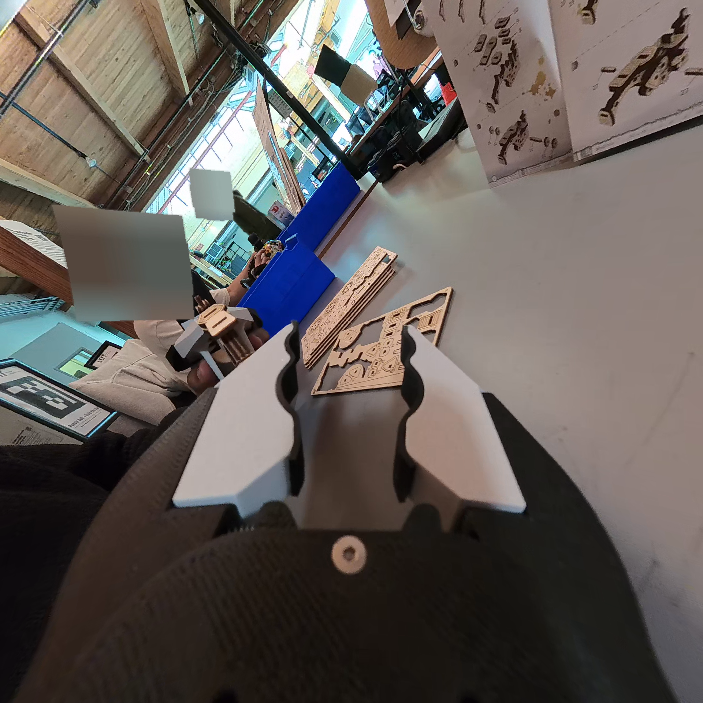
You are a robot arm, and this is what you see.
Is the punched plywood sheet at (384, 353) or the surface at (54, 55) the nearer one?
punched plywood sheet at (384, 353)
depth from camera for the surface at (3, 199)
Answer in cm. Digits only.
344.6
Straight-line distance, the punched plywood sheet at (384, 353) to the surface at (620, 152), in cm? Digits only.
20.4
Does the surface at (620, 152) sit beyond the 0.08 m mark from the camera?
Yes.
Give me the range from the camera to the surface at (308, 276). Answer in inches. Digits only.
21.4
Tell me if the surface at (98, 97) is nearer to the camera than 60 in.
No.
